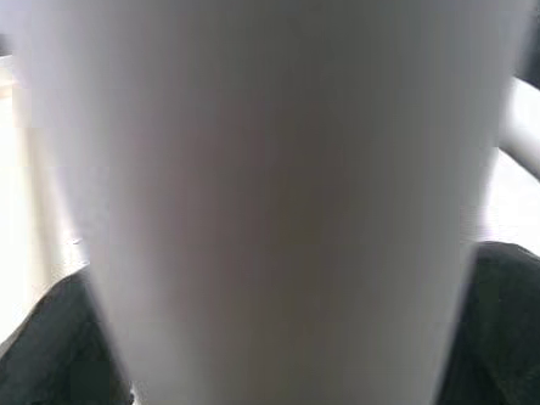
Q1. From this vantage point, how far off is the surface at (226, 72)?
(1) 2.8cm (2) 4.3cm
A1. (2)

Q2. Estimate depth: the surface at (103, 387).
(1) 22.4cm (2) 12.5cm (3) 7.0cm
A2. (3)

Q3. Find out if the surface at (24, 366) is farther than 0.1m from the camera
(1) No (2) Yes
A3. (1)

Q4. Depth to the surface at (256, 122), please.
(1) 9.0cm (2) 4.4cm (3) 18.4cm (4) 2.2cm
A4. (2)

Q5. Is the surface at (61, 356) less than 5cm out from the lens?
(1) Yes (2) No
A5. (2)

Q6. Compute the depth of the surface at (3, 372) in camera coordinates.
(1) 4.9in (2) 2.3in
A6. (2)

